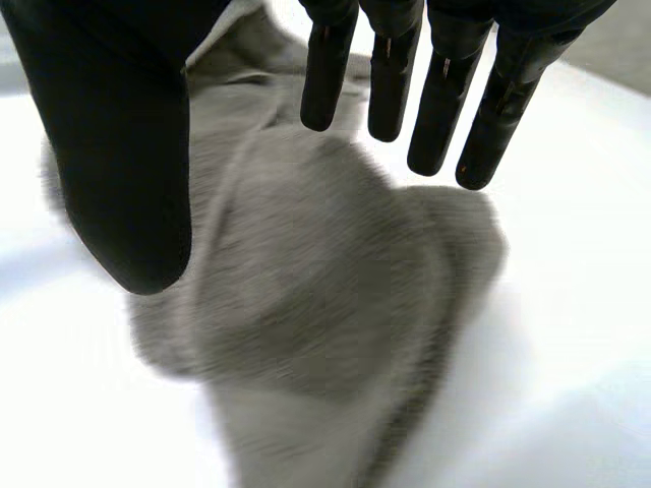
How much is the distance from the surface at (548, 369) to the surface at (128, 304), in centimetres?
22.4cm

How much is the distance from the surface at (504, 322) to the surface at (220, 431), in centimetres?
16.4cm

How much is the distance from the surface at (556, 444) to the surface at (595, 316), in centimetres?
9.7cm

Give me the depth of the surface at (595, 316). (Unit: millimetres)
242mm

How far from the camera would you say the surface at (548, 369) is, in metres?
0.211m

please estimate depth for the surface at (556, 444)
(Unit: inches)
7.1in

